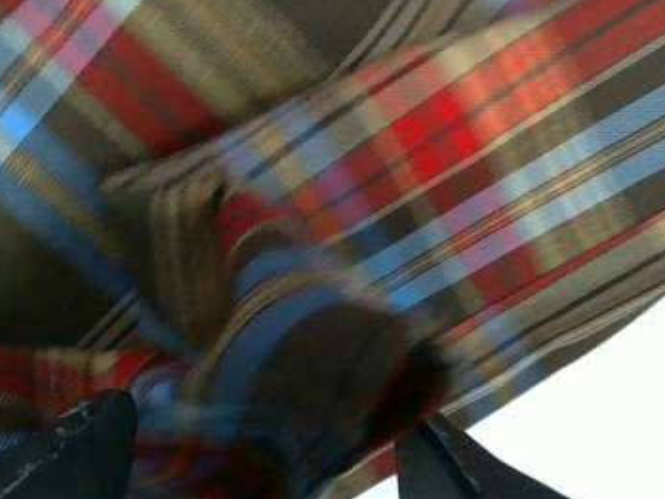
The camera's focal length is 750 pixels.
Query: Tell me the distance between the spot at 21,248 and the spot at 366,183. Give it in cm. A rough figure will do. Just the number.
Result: 8
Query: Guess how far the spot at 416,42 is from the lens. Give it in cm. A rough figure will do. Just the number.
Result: 19
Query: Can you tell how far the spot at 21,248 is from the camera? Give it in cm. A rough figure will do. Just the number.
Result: 18
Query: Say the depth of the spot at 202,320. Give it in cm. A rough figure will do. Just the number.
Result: 17
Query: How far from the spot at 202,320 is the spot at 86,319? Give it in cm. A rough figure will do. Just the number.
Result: 3
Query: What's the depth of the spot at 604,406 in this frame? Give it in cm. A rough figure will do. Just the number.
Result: 23
